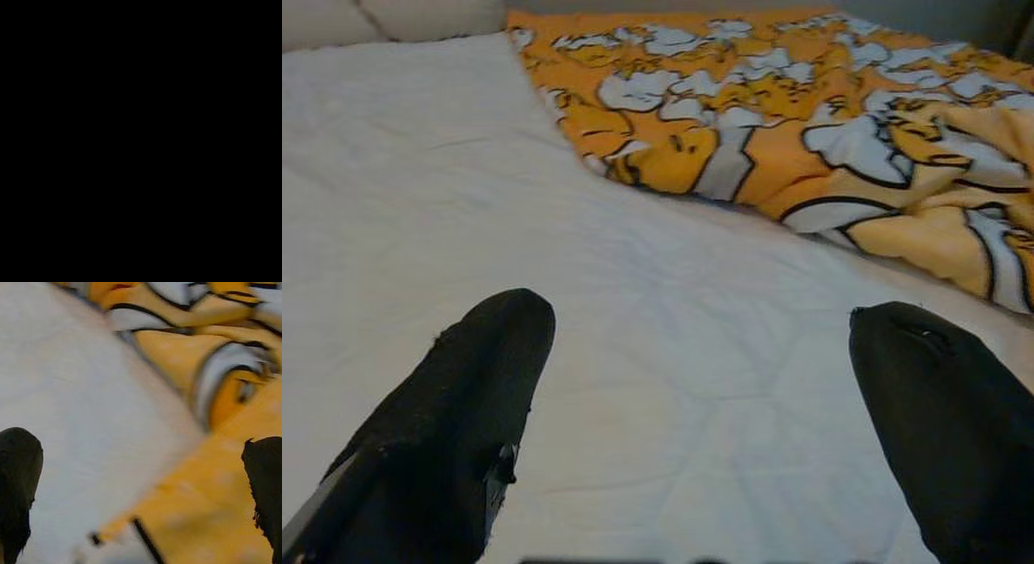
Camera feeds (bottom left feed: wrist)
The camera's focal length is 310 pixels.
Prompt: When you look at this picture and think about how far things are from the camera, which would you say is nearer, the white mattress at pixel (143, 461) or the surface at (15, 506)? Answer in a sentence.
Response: Between the surface at (15, 506) and the white mattress at pixel (143, 461), the nearer to the camera turns out to be the surface at (15, 506).

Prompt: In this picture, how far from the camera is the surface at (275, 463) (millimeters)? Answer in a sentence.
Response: Seen from the camera, the surface at (275, 463) lies at a depth of 90 mm.

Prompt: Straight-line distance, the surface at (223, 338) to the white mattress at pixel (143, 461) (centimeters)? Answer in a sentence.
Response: The 3D distance between the surface at (223, 338) and the white mattress at pixel (143, 461) comes to 15.3 cm.

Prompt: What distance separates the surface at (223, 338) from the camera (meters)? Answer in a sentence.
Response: The surface at (223, 338) has a depth from the camera of 0.318 m.

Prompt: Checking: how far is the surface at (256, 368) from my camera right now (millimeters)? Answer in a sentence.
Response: From where the picture was taken, the surface at (256, 368) is about 292 mm away.

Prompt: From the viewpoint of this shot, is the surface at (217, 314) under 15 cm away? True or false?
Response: false

